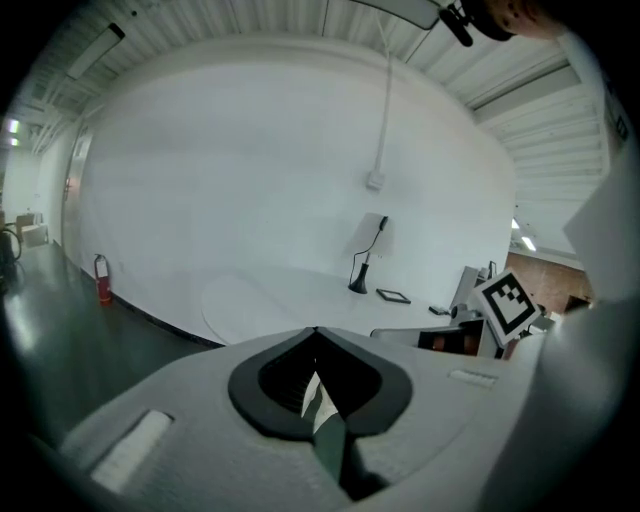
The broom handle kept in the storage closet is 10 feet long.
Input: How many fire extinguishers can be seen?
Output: One
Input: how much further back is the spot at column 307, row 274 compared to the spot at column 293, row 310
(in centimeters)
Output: 35.4 cm
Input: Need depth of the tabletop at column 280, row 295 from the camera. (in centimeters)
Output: 49.6 cm
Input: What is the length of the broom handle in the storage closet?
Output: 10 feet
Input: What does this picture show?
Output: A fisheye view past a gripper's dark jaws toward a white table with a lamp on it, set against a white wall in a large room with a dark floor.
